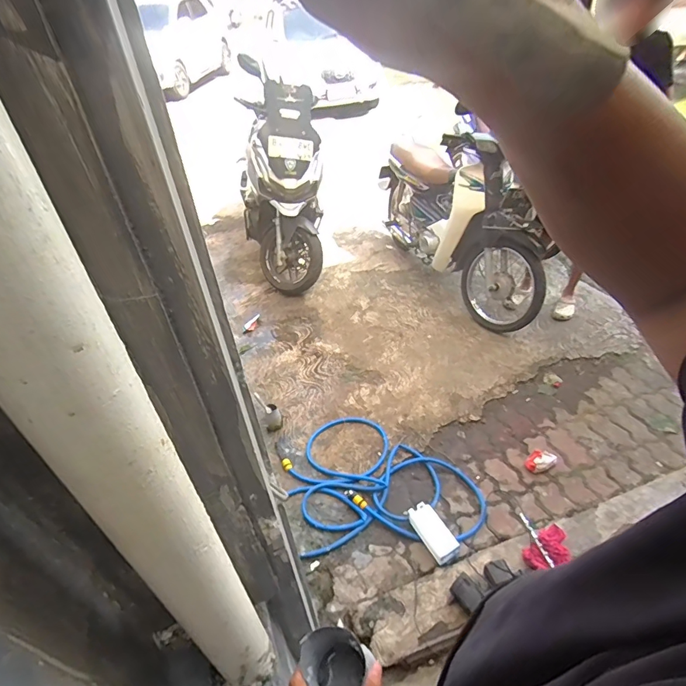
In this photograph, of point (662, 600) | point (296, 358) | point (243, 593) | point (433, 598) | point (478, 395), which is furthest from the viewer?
point (296, 358)

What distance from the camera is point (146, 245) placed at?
32.1 centimetres

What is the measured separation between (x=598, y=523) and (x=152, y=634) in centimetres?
157.4

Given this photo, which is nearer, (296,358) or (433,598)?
(433,598)

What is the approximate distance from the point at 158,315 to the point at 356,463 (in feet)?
5.471

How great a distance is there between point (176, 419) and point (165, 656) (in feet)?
1.406

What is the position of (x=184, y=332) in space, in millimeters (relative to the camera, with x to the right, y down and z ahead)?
(-140, -9, 375)

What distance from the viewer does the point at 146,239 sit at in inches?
12.53

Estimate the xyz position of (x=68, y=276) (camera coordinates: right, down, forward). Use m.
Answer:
(-0.149, -0.036, 0.231)

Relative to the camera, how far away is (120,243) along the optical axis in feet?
1.000

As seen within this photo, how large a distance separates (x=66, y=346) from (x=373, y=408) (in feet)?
6.344

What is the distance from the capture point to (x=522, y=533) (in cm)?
155.9

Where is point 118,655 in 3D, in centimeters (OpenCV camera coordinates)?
(-25.1, 35.0, 47.4)

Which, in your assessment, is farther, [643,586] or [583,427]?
[583,427]

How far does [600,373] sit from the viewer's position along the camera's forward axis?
219.9cm

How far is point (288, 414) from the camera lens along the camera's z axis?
2132 mm

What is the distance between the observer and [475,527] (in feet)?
5.317

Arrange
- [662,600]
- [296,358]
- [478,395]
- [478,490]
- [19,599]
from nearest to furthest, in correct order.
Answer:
[662,600] < [19,599] < [478,490] < [478,395] < [296,358]

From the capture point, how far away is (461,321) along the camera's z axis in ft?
8.690

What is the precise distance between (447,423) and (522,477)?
393 millimetres

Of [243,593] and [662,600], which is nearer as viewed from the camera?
[662,600]

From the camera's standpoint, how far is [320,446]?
6.512 feet

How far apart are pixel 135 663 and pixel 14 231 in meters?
0.553
